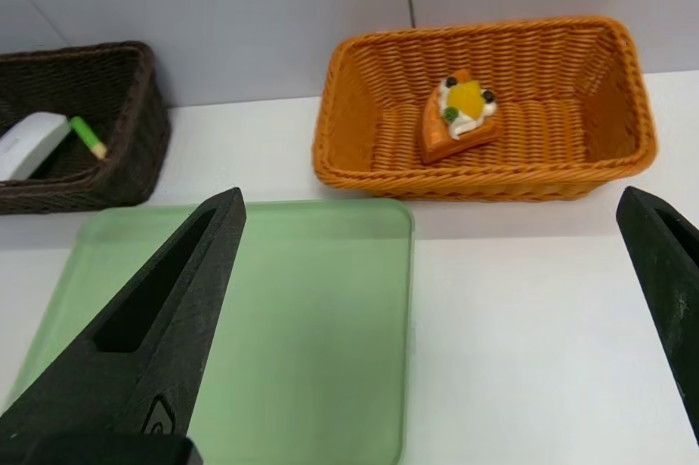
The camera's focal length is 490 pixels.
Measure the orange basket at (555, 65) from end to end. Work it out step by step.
True size ~ 29.4 cm
Endpoints: (317, 127), (647, 102)
Size in pixels = sqrt((647 - 317)**2 + (127 - 102)**2) = 331 px
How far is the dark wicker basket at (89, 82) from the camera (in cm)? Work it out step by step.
True size ~ 19.2 cm
Endpoints: (26, 52), (38, 212)
Size in pixels = sqrt((38 - 26)**2 + (212 - 52)**2) = 160 px
Distance = focal length * true size / size in pixels = 490 * 19.2 / 160 = 58.8 cm
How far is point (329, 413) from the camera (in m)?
0.413
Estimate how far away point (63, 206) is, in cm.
55.3
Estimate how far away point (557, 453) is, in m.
0.371
